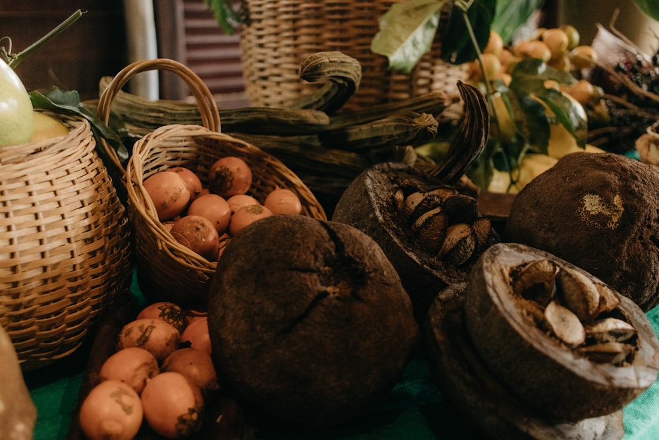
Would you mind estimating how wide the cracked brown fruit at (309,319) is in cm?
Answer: around 13.0 cm
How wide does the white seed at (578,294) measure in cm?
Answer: around 2.4 cm
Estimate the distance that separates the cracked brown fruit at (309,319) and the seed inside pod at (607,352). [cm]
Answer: around 18.6 cm
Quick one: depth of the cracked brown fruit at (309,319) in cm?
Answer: around 46.4 cm
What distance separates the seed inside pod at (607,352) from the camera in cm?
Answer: around 45.5 cm
